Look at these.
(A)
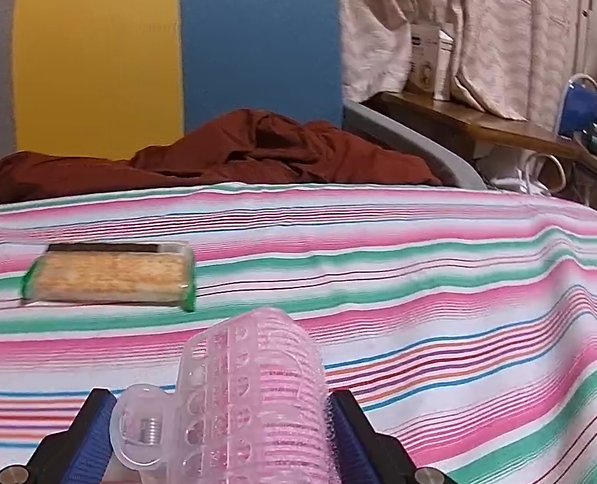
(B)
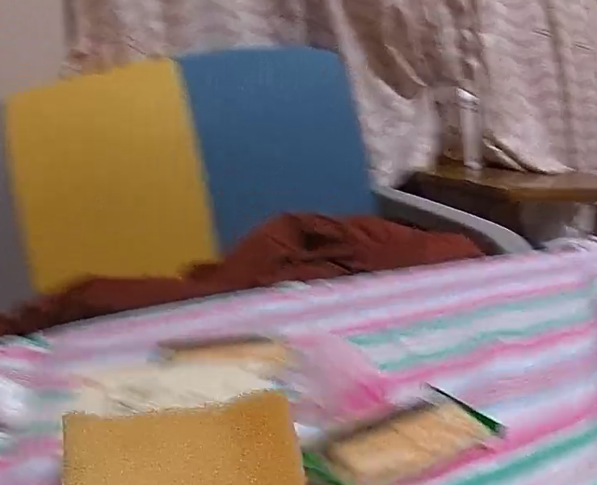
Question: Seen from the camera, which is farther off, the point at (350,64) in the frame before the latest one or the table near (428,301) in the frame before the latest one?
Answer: point at (350,64) in the frame before the latest one

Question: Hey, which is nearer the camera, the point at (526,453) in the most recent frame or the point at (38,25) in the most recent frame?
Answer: point at (526,453) in the most recent frame

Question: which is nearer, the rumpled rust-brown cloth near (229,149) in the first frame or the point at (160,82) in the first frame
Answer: rumpled rust-brown cloth near (229,149) in the first frame

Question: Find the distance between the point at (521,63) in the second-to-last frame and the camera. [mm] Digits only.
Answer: 1183

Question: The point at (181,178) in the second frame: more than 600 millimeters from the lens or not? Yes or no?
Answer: Yes

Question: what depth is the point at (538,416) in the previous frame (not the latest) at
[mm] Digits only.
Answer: 183

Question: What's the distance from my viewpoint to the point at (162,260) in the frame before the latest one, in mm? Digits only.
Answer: 236

